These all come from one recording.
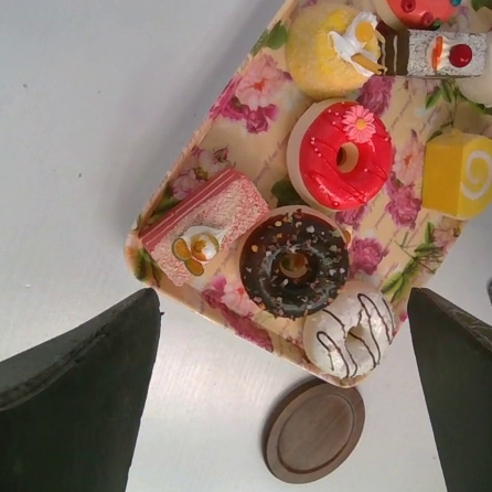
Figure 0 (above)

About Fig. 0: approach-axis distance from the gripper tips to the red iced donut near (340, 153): 0.153 m
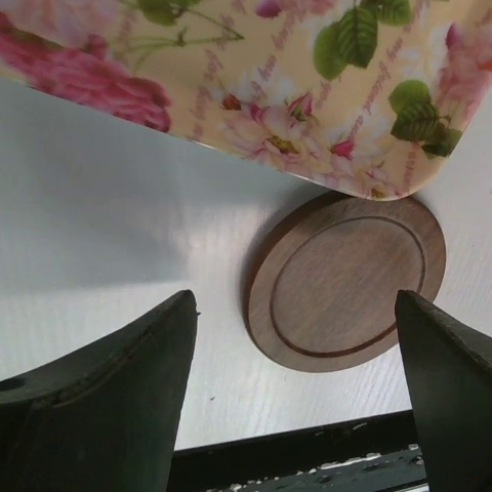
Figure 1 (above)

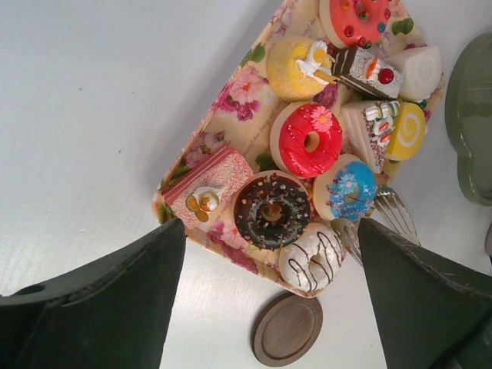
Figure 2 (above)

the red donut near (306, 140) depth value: 0.293 m
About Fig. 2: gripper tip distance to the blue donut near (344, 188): 0.176 m
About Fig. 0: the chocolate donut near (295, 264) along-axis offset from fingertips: 0.091 m
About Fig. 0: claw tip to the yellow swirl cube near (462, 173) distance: 0.221 m
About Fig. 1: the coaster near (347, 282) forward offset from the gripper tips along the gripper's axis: 0.022 m
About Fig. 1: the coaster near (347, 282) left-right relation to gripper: right
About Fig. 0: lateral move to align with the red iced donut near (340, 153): 0.034 m right
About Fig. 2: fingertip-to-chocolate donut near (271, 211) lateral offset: 0.002 m left
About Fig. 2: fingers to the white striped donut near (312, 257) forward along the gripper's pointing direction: 0.070 m
